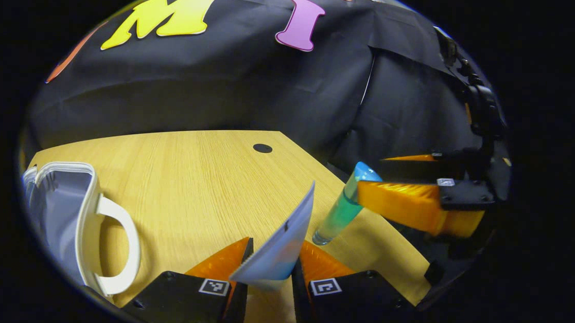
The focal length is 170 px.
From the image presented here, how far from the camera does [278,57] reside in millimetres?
438

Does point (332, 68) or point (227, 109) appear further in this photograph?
point (332, 68)

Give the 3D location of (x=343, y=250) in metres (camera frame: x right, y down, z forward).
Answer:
(0.091, 0.156, 0.213)

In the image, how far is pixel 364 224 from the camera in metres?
0.28

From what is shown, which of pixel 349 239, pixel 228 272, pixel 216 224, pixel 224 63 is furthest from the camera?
pixel 224 63

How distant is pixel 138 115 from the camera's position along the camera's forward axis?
0.31 metres

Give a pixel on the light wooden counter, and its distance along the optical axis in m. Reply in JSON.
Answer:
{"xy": [192, 188], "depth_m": 0.242}

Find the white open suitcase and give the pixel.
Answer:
[74, 219]

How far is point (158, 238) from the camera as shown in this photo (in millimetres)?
137

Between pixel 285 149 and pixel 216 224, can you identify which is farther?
pixel 285 149

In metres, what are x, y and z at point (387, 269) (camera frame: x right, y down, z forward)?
(0.178, 0.201, 0.182)

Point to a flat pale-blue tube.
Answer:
(280,245)

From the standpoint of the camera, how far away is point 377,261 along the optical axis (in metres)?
0.20

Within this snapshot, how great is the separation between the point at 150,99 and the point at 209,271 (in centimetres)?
49.7

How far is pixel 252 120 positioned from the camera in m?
0.54

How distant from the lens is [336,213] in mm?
180

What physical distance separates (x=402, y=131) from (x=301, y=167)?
1.986 feet

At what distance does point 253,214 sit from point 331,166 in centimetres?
63.6

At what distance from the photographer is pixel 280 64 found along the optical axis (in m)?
0.46

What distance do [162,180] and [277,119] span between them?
45.8 centimetres
